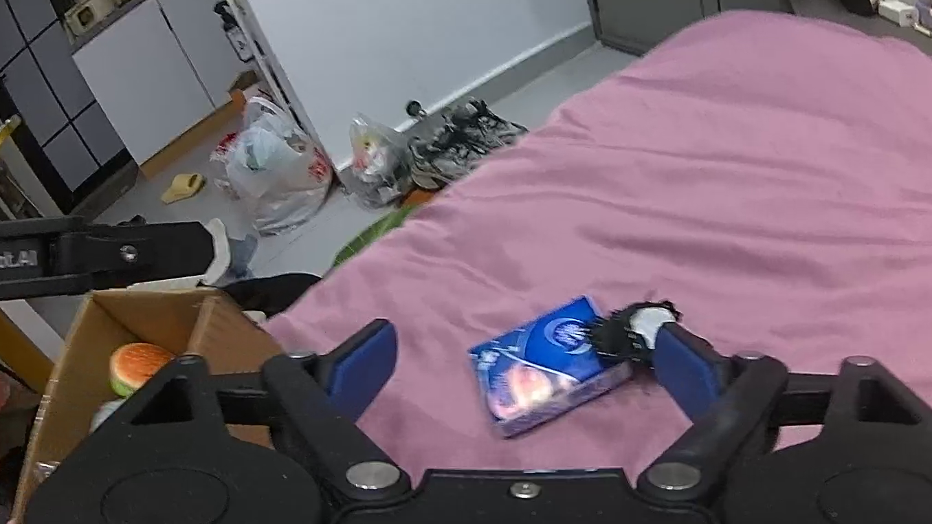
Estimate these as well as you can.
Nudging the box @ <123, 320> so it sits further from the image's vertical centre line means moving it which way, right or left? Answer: left
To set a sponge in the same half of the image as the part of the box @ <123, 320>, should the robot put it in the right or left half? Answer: left
